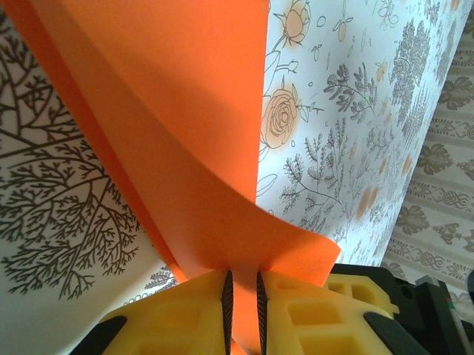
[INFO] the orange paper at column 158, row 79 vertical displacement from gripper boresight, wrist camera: Up by 2.5in.
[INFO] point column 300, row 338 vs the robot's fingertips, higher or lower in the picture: Lower.
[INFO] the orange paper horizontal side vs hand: Left.
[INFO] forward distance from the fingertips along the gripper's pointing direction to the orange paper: 0.3in.
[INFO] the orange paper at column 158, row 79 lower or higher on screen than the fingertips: Higher.
